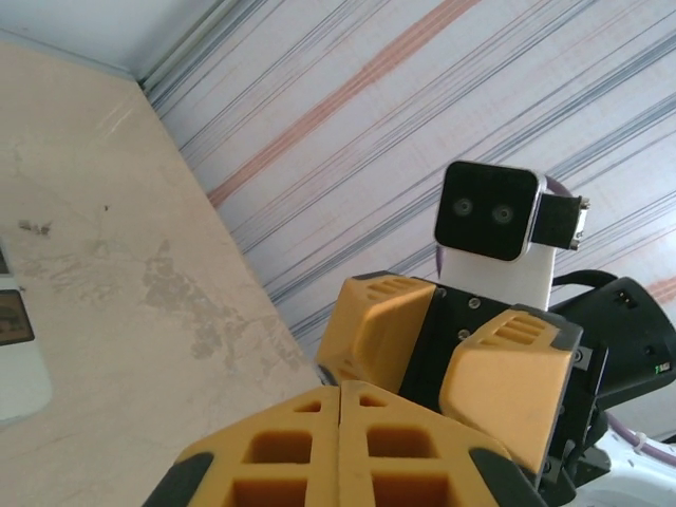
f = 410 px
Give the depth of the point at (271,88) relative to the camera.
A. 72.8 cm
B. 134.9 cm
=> A.
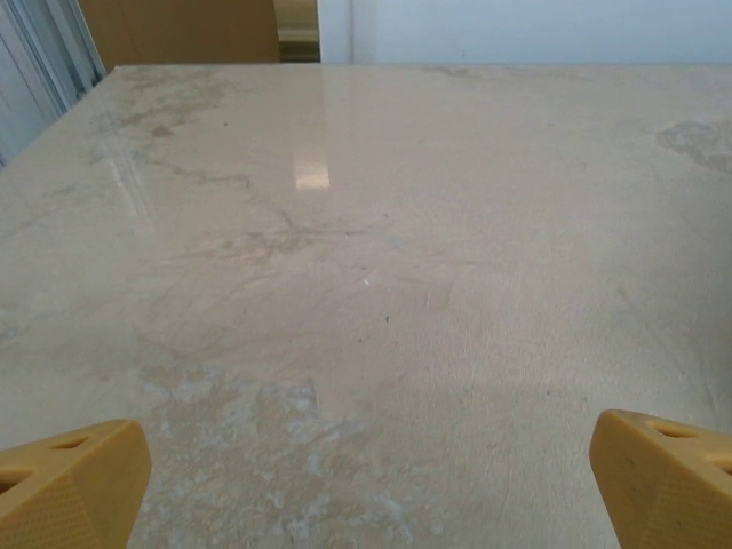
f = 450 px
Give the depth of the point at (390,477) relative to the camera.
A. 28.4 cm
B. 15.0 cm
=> B.
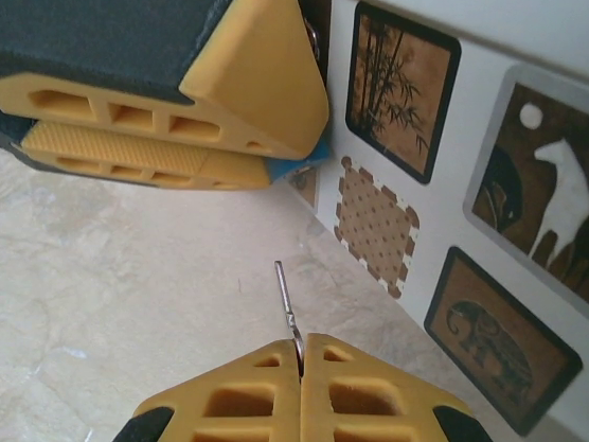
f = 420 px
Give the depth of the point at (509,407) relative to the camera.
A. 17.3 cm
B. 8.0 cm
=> B.
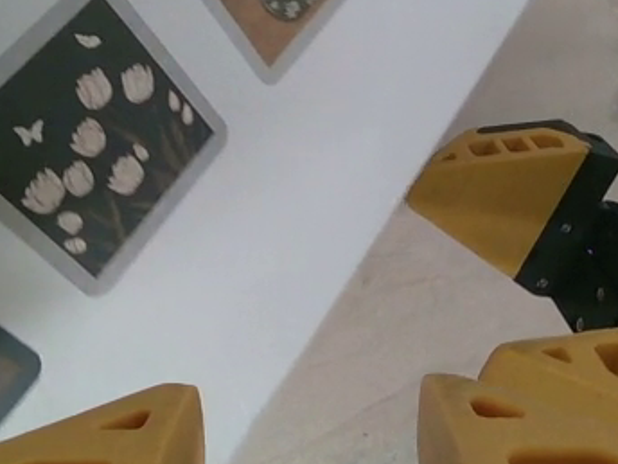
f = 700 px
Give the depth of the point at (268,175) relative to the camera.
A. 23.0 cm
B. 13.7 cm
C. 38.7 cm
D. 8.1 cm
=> B.
